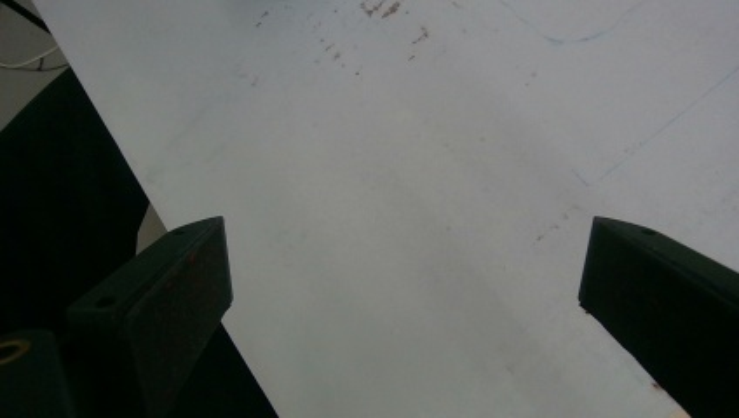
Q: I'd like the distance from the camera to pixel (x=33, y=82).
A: Depth: 103.6 cm.
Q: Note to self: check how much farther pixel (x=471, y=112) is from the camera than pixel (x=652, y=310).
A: Pixel (x=471, y=112) is farther by 18.7 cm.
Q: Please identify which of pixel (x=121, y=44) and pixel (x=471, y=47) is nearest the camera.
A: I'd say pixel (x=471, y=47).
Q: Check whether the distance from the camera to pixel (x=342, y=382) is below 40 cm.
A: yep
